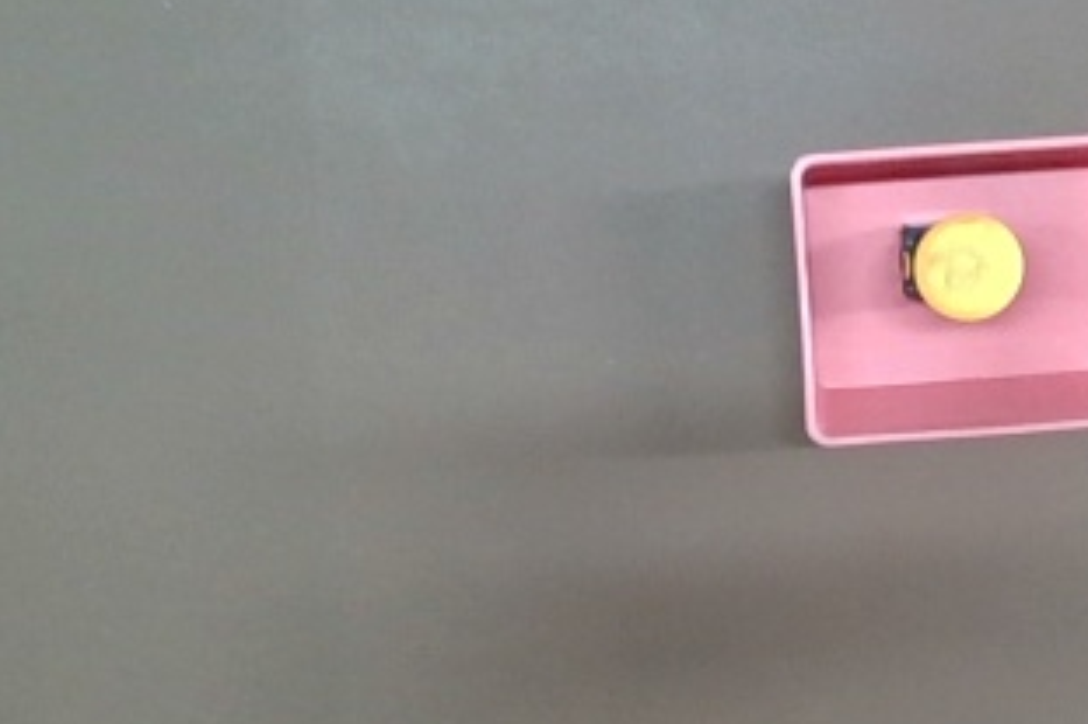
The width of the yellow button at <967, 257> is 3.9 centimeters.
